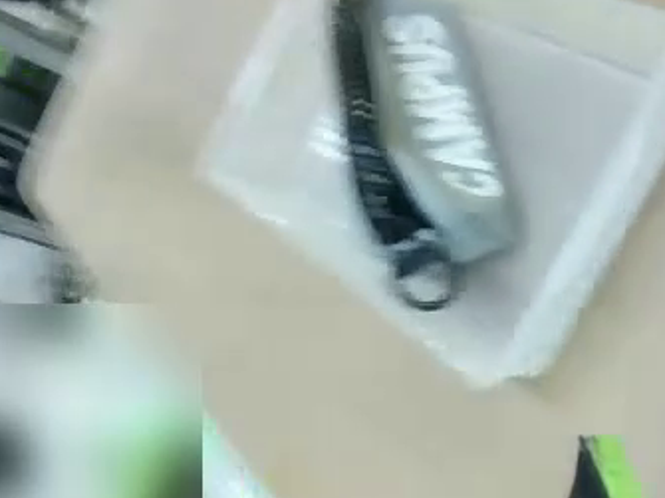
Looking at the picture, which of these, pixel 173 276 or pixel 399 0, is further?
pixel 173 276

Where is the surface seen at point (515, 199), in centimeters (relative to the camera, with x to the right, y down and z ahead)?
(11.7, -3.1, 45.2)

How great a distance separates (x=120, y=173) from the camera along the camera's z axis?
824 millimetres

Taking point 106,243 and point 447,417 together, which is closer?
point 447,417

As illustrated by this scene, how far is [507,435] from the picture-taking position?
0.431m

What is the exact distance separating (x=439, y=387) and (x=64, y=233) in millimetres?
598

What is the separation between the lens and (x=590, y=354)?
1.306 ft

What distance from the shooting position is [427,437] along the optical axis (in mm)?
474

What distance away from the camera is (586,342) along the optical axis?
1.313ft

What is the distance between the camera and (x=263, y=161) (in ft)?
1.778

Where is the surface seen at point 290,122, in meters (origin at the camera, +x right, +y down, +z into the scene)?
(-0.032, -0.096, 0.542)

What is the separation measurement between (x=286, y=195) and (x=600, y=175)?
22.9 centimetres

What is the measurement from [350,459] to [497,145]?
24.6cm

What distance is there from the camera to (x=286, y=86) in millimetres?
538

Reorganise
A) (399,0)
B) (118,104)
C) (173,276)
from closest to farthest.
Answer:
(399,0)
(173,276)
(118,104)

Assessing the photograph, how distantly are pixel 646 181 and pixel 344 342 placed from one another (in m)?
0.260

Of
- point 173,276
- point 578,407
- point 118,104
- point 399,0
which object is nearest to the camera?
point 578,407

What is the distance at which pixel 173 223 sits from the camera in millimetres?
718

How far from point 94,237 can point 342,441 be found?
449mm

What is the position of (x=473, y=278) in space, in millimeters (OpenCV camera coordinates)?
(89, 19, 452)

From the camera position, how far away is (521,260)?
1.441ft

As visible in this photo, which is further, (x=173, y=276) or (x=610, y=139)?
(x=173, y=276)

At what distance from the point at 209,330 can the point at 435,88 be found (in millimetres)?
330
